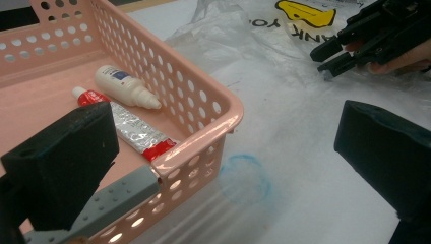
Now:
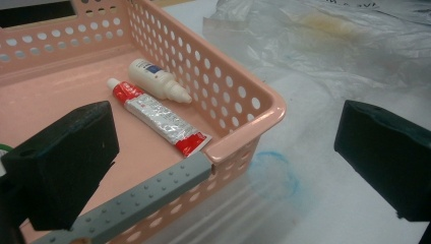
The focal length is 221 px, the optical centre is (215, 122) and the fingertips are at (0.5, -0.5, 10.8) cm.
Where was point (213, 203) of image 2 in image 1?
[182, 213]
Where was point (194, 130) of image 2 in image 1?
[163, 137]
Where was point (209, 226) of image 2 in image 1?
[177, 237]
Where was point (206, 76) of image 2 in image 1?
[171, 81]
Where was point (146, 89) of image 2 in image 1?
[115, 97]
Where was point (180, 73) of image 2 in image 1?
[148, 79]
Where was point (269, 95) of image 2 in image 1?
[227, 98]
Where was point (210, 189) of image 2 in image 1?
[176, 199]
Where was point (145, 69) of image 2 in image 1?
[112, 76]
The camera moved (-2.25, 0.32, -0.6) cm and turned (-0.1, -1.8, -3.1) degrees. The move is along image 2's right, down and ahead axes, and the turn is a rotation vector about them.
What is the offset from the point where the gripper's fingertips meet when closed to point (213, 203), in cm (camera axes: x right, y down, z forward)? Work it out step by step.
Same point in image 1: (182, 213)
Lens distortion: small
Without the rotation = (182, 213) rotated by (0.1, 1.8, 3.1) degrees = (184, 210)
Parallax in x = 184 − 213 = -29 px
Pixels from centre = 184 − 215 = -31 px
Depth = (focal length × move right − pixels from centre × move ahead) ÷ parallax = (221 × (-2.25) − (-31) × (-0.6)) ÷ (-29) = (-497.25 − 18.6) ÷ (-29) = -515.85 ÷ (-29) = 17.8 cm
Right of the camera = (x − centre x) × depth ÷ focal length = (213 − 215) × 17.8 ÷ 221 = -0.2 cm
Down from the camera = (y − centre y) × depth ÷ focal length = (203 − 122) × 17.8 ÷ 221 = 6.5 cm
From the fingertips = (right, down, depth) − fingertips = (-0.2, 6.5, 17.8) − (0.5, -0.5, 10.8) = (-0.7, 7.0, 7.0) cm
Would the fingertips close on that exact spot? no
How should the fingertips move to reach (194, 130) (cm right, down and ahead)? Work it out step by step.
Same point in image 1: (163, 137)
Lens distortion: small
Without the rotation = (163, 137) rotated by (0.1, 1.8, 3.1) degrees = (170, 134)
Parallax in x = 170 − 194 = -24 px
Pixels from centre = 170 − 215 = -45 px
Depth = (focal length × move right − pixels from centre × move ahead) ÷ parallax = (221 × (-2.25) − (-45) × (-0.6)) ÷ (-24) = (-497.25 − 27) ÷ (-24) = -524.25 ÷ (-24) = 21.8 cm
Right of the camera = (x − centre x) × depth ÷ focal length = (194 − 215) × 21.8 ÷ 221 = -2.1 cm
Down from the camera = (y − centre y) × depth ÷ focal length = (130 − 122) × 21.8 ÷ 221 = 0.8 cm
From the fingertips = (right, down, depth) − fingertips = (-2.1, 0.8, 21.8) − (0.5, -0.5, 10.8) = (-2.6, 1.3, 11.0) cm
Would the fingertips close on that exact spot? no
